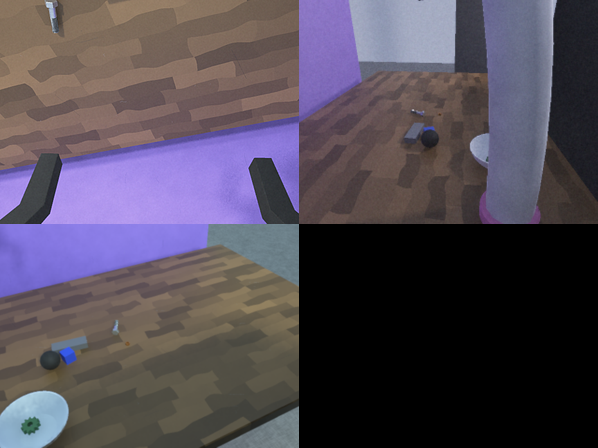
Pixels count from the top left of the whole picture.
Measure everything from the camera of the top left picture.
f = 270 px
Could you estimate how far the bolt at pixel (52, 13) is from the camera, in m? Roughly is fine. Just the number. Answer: 0.39
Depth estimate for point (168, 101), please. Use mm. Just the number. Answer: 520
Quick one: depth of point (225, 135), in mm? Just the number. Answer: 697
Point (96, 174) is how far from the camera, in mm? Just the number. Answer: 742
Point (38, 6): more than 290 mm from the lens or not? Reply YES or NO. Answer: YES
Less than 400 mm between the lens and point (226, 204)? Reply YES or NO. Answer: NO
